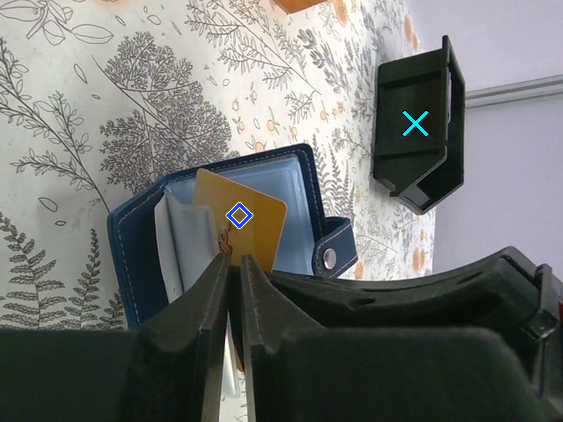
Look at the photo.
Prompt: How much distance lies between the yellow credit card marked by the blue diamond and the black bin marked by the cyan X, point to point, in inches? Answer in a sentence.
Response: They're about 13.6 inches apart.

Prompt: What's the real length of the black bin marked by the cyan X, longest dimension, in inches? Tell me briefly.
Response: Around 7.5 inches long.

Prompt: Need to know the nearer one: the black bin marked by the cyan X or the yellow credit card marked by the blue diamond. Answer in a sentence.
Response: Pretty sure it's the yellow credit card.

